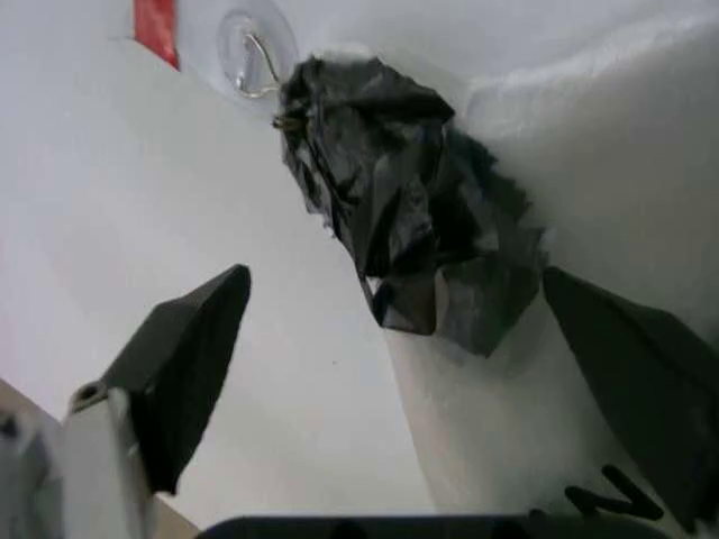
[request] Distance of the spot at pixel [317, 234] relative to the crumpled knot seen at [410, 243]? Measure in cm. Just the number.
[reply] 8.0
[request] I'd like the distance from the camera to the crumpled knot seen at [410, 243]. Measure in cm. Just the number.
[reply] 12.1
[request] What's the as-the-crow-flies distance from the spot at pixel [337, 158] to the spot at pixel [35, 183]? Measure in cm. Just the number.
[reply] 28.2
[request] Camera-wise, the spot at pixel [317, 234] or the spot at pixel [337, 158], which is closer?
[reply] spot at pixel [337, 158]
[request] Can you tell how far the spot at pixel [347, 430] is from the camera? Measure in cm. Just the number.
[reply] 28.6
